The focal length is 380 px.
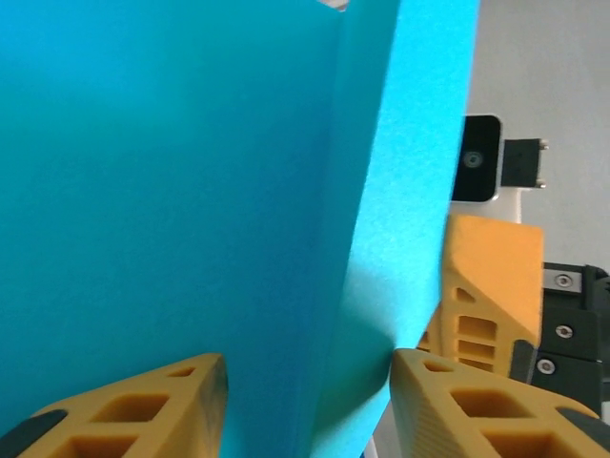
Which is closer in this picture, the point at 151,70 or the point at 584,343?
the point at 151,70

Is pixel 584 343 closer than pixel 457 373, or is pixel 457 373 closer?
pixel 457 373

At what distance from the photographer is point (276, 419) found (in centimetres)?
9.7

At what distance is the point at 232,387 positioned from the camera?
0.305 feet

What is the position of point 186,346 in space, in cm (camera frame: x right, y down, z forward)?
(-2.7, 2.8, 9.0)

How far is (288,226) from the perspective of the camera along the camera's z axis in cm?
9.5

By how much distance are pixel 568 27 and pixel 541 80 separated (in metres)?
0.09

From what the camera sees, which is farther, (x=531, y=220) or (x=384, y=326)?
(x=531, y=220)

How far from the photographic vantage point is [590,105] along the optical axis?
0.58m

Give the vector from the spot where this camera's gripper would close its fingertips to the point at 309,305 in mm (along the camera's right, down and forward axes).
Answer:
(0, -15, 2)

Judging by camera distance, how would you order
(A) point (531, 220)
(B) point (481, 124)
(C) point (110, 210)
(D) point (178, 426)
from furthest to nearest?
(A) point (531, 220) → (B) point (481, 124) → (C) point (110, 210) → (D) point (178, 426)

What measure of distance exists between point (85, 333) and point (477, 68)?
75.0cm

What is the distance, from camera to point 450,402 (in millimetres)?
65

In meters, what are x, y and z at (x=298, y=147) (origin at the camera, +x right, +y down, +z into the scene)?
(-0.001, -0.021, 0.095)

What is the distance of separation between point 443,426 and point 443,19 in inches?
2.93

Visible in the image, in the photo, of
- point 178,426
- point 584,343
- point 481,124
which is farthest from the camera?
point 481,124

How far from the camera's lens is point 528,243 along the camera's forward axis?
0.10 metres

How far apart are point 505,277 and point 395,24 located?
2.66 inches

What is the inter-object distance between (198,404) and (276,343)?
0.03 metres

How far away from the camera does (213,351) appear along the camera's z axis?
0.297ft

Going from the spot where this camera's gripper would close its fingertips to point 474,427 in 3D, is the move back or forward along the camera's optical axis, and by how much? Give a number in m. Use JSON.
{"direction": "back", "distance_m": 0.036}

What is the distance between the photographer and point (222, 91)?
90 millimetres

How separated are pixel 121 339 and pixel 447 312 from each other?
0.08 metres

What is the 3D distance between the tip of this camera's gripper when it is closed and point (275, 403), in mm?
13

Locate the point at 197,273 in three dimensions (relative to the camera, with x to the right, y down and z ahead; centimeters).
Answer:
(-2.5, 1.1, 9.0)

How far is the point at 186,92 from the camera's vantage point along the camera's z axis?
0.290 feet

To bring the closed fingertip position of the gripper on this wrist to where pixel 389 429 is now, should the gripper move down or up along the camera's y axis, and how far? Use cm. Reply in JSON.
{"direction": "down", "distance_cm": 36.7}
